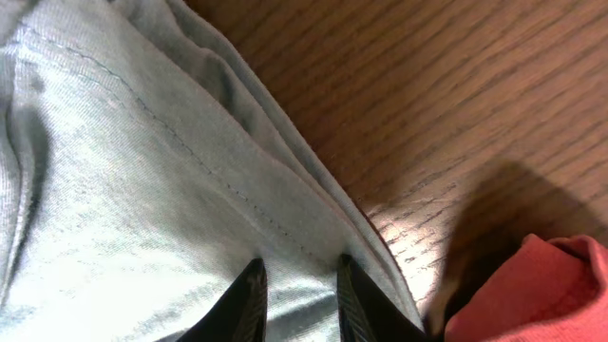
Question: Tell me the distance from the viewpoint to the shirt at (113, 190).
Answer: Approximately 9.0 centimetres.

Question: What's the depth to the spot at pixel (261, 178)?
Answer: Approximately 8.7 centimetres.

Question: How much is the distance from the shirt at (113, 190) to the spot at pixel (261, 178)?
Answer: Approximately 4.4 centimetres.

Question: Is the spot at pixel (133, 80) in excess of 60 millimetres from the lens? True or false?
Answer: True.

